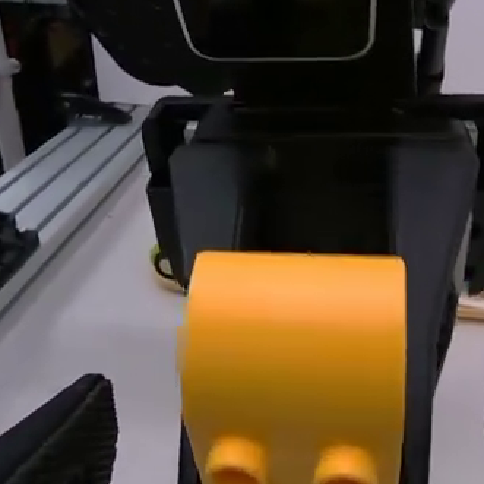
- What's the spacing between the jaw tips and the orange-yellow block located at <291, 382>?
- 18 mm
